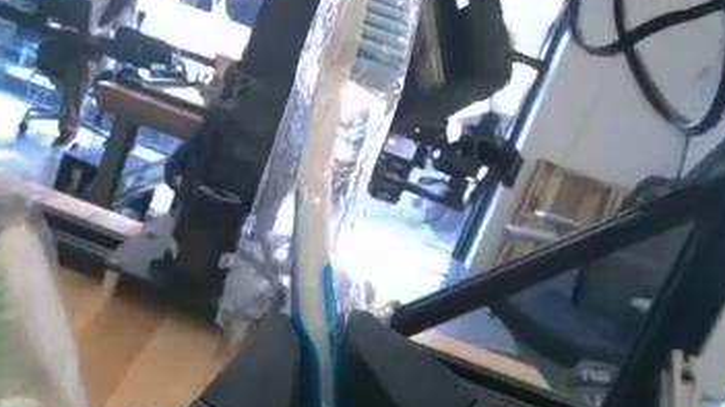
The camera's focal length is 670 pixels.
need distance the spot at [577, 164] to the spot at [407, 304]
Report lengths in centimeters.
Approximately 438cm.
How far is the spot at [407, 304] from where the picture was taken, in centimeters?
Close to 53cm.
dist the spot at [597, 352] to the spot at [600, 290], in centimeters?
approx 47cm
